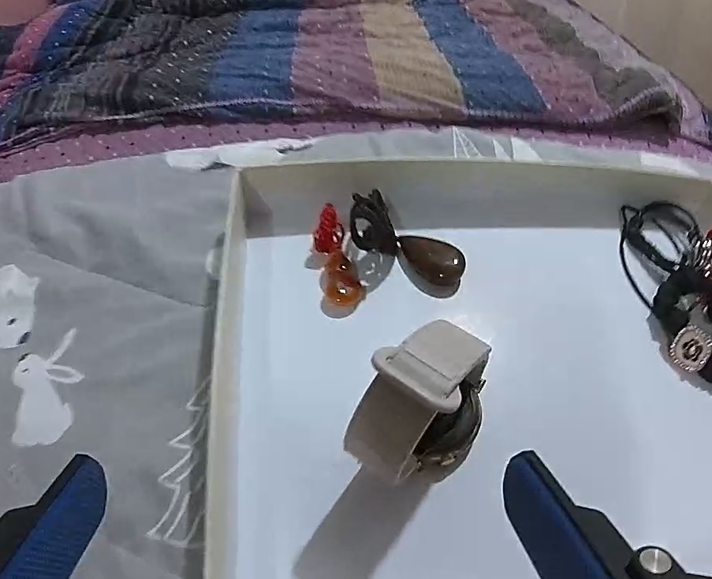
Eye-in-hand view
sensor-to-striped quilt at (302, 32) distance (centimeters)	105.7
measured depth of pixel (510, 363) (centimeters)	21.5
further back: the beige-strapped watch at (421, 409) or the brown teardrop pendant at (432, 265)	brown teardrop pendant
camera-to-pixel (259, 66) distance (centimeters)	90.8
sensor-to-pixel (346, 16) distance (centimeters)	113.4
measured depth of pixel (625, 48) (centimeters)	114.6
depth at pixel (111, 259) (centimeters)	24.7
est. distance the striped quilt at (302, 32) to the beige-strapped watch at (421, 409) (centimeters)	114.3
